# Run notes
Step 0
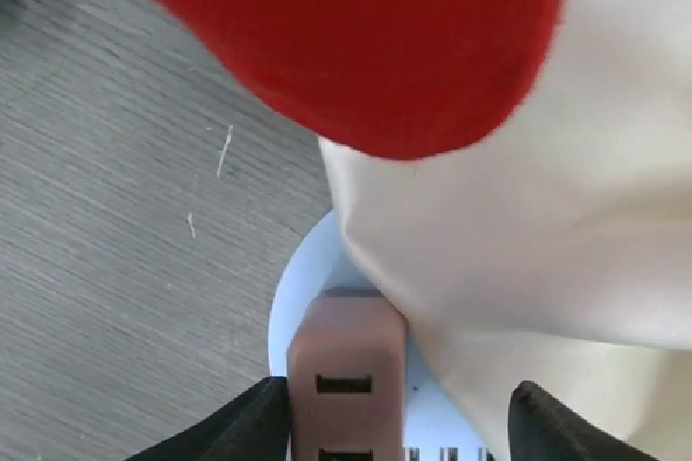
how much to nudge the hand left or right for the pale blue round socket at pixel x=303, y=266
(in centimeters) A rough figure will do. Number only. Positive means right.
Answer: -3
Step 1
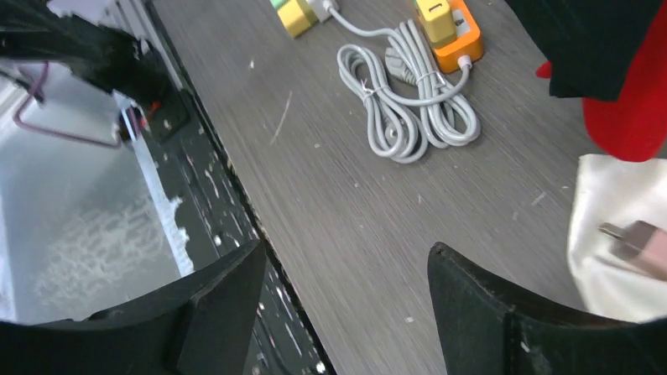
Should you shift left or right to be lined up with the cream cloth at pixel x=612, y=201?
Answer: right
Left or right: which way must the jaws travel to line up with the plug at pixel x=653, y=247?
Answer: right
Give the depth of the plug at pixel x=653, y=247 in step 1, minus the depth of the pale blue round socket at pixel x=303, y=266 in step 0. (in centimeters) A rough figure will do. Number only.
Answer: 10
